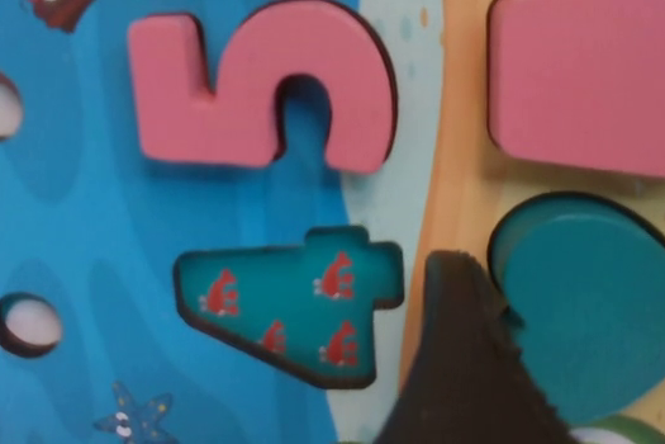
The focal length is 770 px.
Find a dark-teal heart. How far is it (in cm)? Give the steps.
Location: (602, 298)
Endpoints: (524, 203), (656, 383)
Apparent size = sqrt((656 - 524)^2 + (383 - 203)^2) = 223 px
Physical size: about 3.5 cm
Depth = focal length * physical size / apparent size = 770 * 3.5 / 223 = 12.1 cm
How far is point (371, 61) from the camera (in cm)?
11.0
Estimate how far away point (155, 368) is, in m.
0.132
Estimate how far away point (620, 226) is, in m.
0.115
